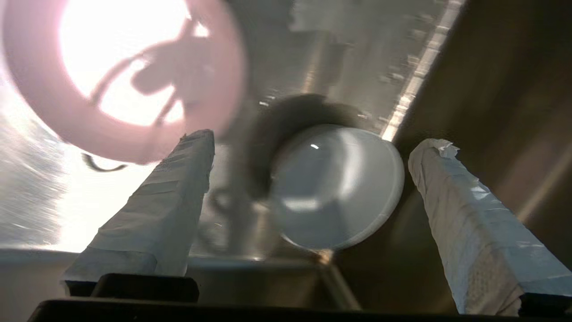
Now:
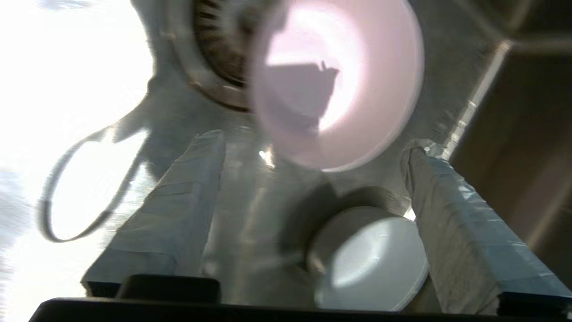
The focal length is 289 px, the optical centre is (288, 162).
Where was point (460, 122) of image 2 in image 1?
[437, 31]
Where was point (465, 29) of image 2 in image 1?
out of view
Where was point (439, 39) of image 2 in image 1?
out of view
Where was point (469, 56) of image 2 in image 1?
out of view
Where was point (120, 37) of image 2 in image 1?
out of view
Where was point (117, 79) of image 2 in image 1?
out of view
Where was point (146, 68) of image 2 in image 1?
out of view
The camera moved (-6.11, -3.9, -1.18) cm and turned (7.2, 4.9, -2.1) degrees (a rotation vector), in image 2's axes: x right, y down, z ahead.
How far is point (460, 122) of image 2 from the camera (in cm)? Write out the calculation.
Match in image 1: (437, 31)
Lens distortion: small
With the camera's turn undone = (437, 31) rotated by (-7.2, -4.9, 2.1) degrees = (405, 81)
Shift in x = 405 - 460 = -55 px
Pixels from centre = 405 - 288 = 117 px
Depth = (focal length * move right - pixels from centre * move ahead) / shift = (289 * (-6.11) - 117 * (-1.18)) / (-55) = (-1765.79 - (-138.06)) / (-55) = -1627.73 / (-55) = 29.6 cm
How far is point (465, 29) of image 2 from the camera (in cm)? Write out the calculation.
Match in image 1: out of view, so can't triangulate
Estimated depth: about 26.4 cm
